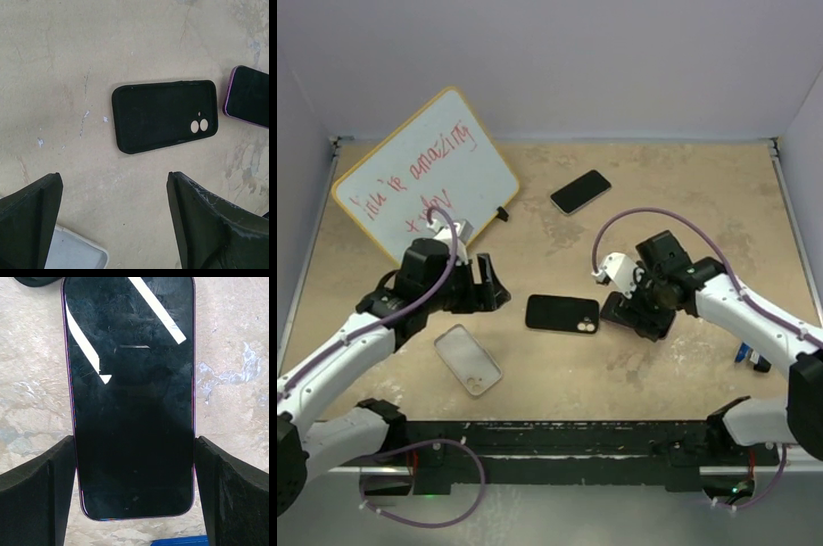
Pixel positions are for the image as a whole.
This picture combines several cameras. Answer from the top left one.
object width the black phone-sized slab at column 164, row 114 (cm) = 8
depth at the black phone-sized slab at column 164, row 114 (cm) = 29
